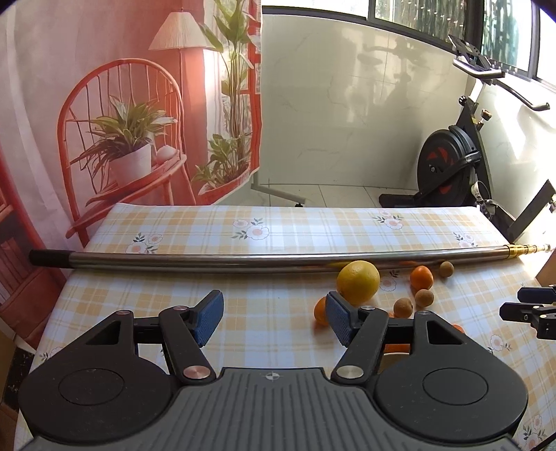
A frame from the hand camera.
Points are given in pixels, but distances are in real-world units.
1. Let me check the distance from the spot at (275,212) to the spot at (304,301).
8.3 inches
2. i need the depth for the spot at (347,226)
18.6 inches
3. How far is the spot at (298,178) from where the picture was taken?
59.5 inches
4. Of the two, the spot at (275,212) and the spot at (317,112), which is closest to the camera?
The spot at (275,212)
5. Where along the depth axis is the spot at (277,193), counting from the camera?
54.7 inches
6. In this picture, how far from the camera is the spot at (75,159)?
17.5 inches
7. Looking at this photo, what's the depth of the spot at (304,301)?
13.4 inches
